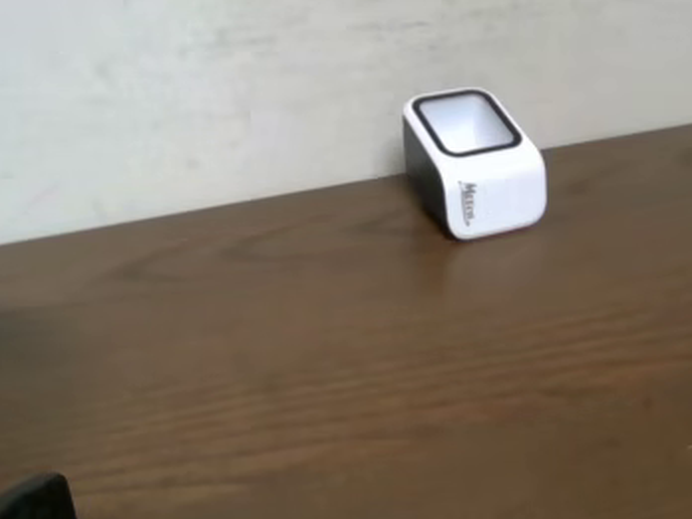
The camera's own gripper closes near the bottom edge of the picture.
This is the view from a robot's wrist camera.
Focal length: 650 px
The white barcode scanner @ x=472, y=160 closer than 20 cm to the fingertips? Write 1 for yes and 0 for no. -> 0
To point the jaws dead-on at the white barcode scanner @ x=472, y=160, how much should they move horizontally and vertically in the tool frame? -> right: 6.8 cm and down: 6.1 cm
